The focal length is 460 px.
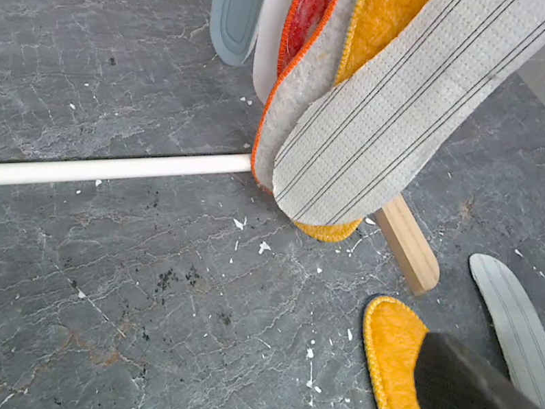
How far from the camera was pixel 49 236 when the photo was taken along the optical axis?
0.290 metres

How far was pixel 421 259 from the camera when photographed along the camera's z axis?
41.2 cm

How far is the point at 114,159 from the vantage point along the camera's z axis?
1.033 ft

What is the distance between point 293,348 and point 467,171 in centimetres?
29.5

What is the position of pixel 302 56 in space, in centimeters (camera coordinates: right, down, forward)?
(1.9, -9.4, 30.7)

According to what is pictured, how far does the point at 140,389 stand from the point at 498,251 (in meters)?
0.351

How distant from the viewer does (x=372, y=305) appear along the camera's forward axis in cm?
37.5

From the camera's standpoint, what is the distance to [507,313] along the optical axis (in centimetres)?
43.2

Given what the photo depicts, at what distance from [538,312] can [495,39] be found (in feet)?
0.999

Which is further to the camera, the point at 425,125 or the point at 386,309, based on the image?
the point at 386,309

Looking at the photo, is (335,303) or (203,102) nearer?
(335,303)

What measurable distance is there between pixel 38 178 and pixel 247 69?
244 millimetres

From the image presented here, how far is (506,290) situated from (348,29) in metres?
0.276

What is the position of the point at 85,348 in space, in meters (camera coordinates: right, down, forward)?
(-0.110, 0.077, 0.270)

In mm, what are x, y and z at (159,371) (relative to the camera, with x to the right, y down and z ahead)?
(-69, 90, 285)

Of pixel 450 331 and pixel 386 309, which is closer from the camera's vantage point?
pixel 386 309

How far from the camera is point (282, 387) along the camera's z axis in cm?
31.6

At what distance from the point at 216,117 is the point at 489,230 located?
0.279m

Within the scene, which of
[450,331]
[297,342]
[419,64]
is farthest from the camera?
[450,331]

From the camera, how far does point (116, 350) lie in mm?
278

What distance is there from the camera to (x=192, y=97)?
1.337 feet

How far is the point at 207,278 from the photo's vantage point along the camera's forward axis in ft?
1.074

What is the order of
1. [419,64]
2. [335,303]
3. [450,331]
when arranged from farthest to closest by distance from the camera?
[450,331] → [335,303] → [419,64]
